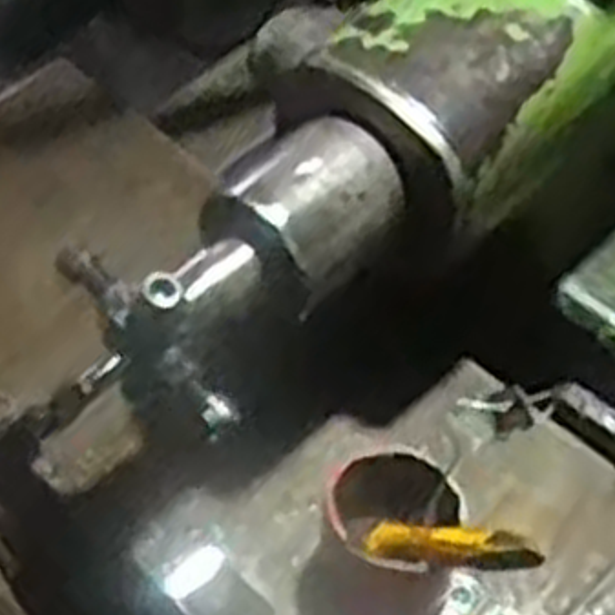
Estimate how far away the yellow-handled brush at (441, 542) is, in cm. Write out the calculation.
Edges: (360, 542), (545, 555)
Physical size parallel to the image plane ~ 7.5 cm
Size in pixels = sqrt((545 - 360)**2 + (555 - 542)**2) = 185 px
Focal length ~ 1390 px
Depth = focal length * physical size / size in pixels = 1390 * 7.5 / 185 = 56.4 cm
